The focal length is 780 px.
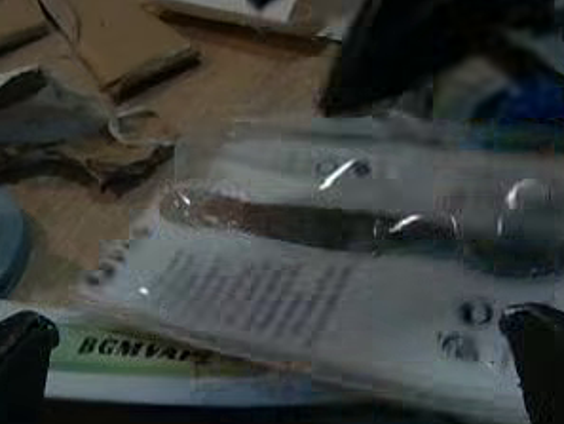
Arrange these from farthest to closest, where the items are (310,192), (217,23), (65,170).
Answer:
(217,23) → (65,170) → (310,192)

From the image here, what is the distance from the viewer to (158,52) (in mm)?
346

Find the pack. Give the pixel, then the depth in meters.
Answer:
(380, 267), 0.203 meters

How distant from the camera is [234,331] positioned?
19.4 centimetres

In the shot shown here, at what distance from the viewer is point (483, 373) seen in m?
0.176

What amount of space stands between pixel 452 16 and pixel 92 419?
0.484 ft

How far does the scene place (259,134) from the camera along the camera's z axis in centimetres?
25.7

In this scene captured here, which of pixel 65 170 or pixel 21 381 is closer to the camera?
pixel 21 381

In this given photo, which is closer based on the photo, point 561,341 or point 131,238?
point 561,341

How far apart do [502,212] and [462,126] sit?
38 mm

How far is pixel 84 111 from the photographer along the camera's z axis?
0.997 feet

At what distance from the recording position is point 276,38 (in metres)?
0.349

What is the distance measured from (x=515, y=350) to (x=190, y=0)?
0.913 ft

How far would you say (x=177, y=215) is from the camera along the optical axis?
0.231 m

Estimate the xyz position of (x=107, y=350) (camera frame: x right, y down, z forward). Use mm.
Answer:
(-46, 37, 202)

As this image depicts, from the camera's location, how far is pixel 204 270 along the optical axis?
8.33 inches

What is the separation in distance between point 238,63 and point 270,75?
0.062 ft

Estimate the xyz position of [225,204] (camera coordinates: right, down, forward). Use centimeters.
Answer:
(-1.7, -0.2, 23.1)
